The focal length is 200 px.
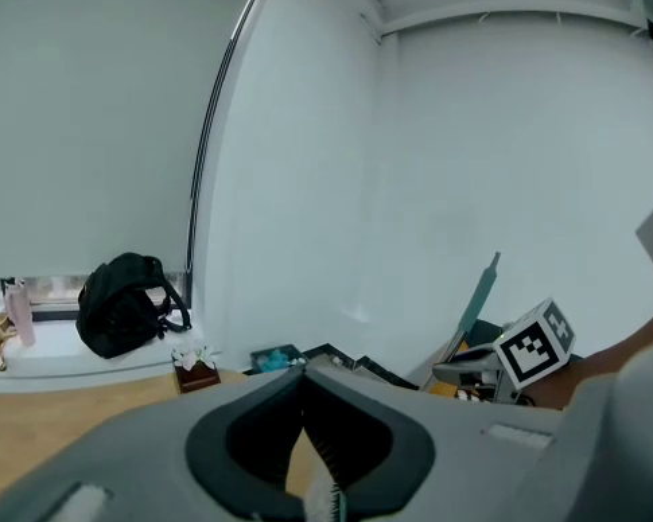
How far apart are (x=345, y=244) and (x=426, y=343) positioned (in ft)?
2.700

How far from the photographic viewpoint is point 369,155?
135.3cm

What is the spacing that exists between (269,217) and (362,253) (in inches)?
31.31

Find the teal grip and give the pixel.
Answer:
[479, 297]

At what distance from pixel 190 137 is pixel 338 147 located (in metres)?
0.795

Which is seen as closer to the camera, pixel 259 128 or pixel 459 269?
pixel 259 128

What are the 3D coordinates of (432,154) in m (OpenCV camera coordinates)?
(0.676, -0.669, 1.154)

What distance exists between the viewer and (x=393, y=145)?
130.5 centimetres

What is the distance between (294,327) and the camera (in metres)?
1.184

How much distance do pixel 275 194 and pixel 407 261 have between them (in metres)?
0.892

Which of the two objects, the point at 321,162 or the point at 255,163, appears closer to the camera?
the point at 255,163

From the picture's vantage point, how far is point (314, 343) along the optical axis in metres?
1.383

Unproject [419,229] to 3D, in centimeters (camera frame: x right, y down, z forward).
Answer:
(57.6, -19.8, 122.6)

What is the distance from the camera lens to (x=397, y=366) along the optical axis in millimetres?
1284

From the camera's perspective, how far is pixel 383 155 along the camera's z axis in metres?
1.339

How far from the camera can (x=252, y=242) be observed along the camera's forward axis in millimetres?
862

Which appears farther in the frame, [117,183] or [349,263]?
[349,263]

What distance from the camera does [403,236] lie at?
1.292m
